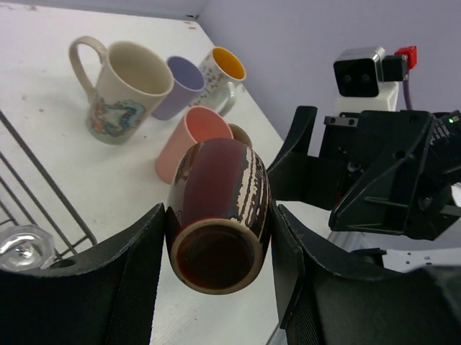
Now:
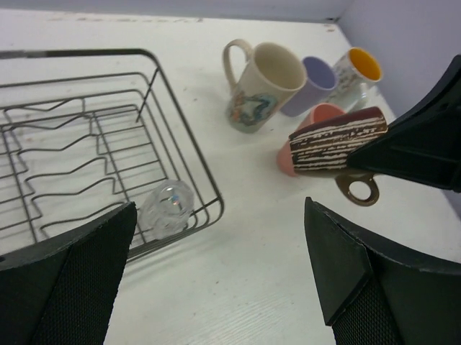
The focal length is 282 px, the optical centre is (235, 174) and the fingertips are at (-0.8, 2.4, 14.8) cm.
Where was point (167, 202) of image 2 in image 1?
[16, 253]
